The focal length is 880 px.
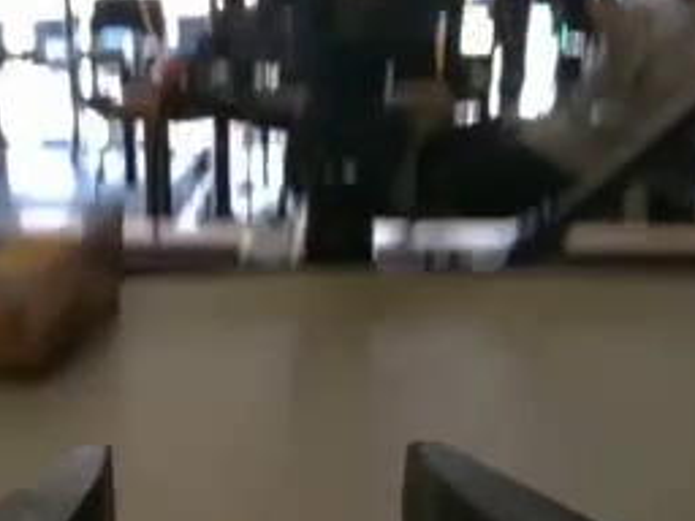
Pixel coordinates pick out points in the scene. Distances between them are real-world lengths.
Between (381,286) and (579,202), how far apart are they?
0.171m

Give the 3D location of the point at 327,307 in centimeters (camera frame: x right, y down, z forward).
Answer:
(-1.9, 3.7, 69.2)

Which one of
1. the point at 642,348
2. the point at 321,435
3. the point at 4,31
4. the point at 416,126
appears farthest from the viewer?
the point at 4,31

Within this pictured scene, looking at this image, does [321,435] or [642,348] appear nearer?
[321,435]

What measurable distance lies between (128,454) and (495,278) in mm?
400

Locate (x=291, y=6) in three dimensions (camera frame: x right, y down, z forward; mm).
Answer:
(-40, -167, 600)

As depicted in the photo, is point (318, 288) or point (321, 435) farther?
point (318, 288)

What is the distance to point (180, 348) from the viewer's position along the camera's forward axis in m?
0.606

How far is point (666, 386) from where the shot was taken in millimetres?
578

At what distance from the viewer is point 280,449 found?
18.95 inches

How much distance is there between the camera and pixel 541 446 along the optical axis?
497 mm

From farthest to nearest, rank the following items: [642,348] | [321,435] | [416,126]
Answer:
[416,126] → [642,348] → [321,435]

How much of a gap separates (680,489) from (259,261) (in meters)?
0.408

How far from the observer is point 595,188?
763 millimetres

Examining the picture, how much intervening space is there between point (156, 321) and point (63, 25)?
360.3 centimetres

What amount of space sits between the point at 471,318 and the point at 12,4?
372.0 cm

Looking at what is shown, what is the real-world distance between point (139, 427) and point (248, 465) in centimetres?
7.6

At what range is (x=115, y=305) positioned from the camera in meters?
0.675

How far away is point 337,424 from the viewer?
51.0 cm

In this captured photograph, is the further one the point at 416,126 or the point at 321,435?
the point at 416,126

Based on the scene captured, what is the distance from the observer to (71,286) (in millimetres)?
584

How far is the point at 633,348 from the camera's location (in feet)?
2.080

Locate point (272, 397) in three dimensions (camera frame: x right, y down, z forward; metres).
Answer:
(-0.047, 0.085, 0.541)
